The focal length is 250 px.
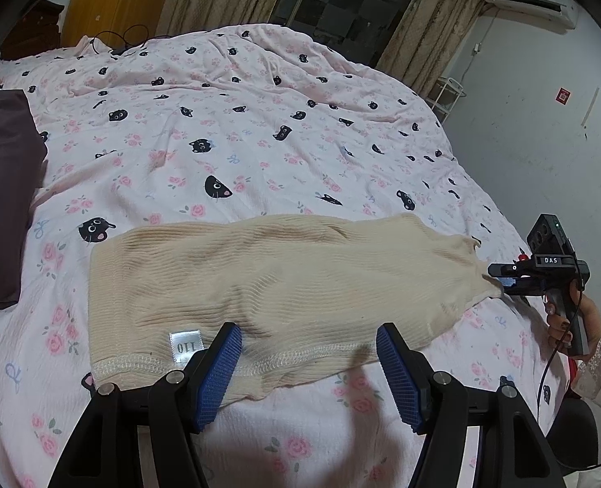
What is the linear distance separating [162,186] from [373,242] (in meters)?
0.195

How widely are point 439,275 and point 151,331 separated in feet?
0.784

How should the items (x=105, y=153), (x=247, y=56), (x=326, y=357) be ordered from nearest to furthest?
(x=326, y=357), (x=105, y=153), (x=247, y=56)

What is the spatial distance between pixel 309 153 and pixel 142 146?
0.728 feet

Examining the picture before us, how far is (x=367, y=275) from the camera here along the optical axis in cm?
17.4

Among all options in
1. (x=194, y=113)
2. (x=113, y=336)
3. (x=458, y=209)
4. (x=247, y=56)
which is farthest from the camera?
(x=247, y=56)

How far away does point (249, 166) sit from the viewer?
26.3cm

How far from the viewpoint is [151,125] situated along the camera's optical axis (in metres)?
0.280

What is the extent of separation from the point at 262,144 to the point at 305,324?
273 mm

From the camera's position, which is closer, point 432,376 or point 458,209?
point 432,376

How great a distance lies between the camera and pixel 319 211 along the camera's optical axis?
0.241 meters

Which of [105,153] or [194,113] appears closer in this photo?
[105,153]

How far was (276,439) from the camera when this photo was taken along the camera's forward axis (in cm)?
8.4

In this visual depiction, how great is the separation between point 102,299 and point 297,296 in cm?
10.7

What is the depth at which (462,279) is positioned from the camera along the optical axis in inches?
9.24

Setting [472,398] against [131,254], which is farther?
[131,254]

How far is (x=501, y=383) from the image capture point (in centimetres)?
14.4

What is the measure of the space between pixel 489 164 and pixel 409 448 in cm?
188.7

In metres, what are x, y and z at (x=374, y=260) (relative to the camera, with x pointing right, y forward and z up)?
(0.058, 0.192, -0.012)

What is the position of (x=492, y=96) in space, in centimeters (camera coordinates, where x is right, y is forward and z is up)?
(142.3, 123.4, 115.9)

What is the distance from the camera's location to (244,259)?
5.88 inches

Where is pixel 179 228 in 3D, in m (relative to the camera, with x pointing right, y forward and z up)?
(-0.074, 0.142, 0.011)

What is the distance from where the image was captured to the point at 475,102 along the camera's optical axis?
1401mm
